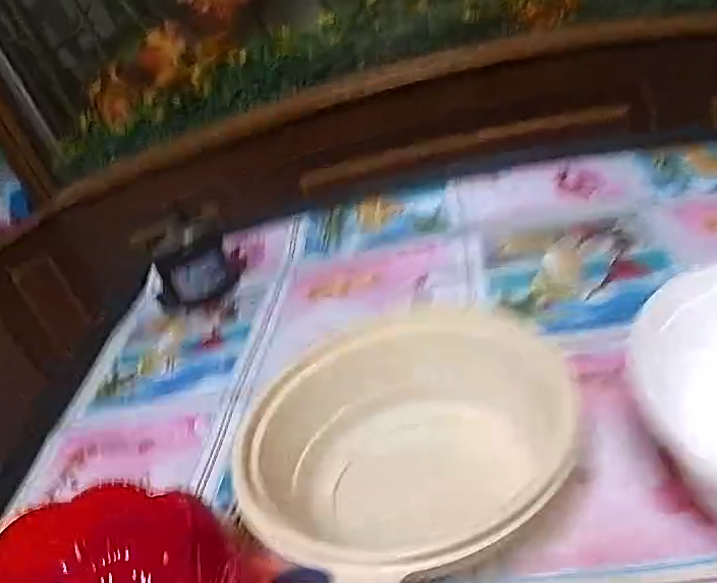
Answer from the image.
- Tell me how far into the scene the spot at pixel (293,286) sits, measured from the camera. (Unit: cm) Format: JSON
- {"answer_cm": 47.3}
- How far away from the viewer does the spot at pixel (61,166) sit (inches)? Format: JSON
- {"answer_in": 52.3}
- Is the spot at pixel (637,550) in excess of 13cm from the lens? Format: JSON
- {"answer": true}
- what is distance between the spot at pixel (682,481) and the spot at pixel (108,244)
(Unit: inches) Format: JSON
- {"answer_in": 52.8}
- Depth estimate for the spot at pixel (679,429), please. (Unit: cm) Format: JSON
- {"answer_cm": 18.7}
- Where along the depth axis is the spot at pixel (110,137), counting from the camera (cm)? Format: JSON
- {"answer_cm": 129.1}
